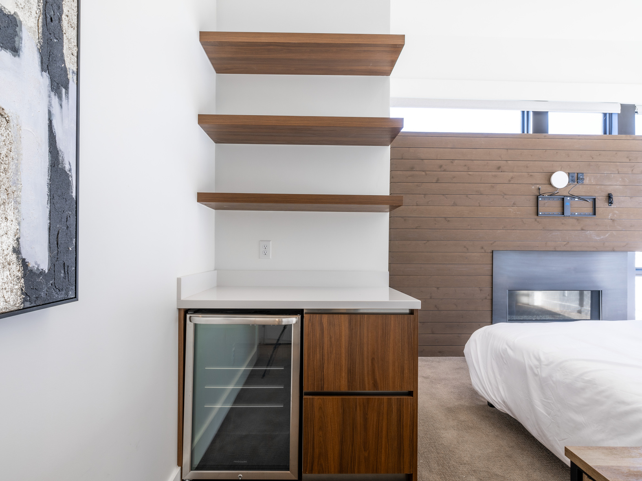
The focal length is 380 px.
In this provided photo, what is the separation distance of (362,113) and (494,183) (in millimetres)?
2331

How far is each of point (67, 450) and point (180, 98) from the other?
1.40m

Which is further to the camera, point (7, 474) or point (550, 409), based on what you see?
point (550, 409)

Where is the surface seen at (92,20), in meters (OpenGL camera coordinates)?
(-0.59, 0.56, -0.96)

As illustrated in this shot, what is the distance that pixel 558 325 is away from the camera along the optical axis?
8.44 feet

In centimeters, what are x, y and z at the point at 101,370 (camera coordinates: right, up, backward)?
(-60, -36, -100)

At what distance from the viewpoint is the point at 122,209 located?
3.71 feet

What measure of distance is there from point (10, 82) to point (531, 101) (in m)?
4.67

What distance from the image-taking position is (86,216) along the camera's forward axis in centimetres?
94

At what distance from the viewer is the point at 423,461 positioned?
2001mm

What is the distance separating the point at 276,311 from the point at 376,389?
580 mm

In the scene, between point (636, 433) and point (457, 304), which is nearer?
point (636, 433)

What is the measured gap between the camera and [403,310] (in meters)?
1.73

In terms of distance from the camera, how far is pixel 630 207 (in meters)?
4.19

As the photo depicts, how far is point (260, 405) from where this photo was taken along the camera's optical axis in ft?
5.64

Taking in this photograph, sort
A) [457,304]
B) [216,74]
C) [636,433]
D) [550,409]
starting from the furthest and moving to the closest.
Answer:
[457,304] → [216,74] → [550,409] → [636,433]

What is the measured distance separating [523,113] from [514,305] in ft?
7.00

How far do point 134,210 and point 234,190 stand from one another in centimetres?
119

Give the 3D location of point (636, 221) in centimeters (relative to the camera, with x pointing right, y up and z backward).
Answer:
(343, 21, -419)

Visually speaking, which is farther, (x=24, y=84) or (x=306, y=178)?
(x=306, y=178)

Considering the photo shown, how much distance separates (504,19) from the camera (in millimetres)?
3552

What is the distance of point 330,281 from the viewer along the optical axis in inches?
92.7

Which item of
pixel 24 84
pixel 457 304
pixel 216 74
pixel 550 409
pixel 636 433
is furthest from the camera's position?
pixel 457 304
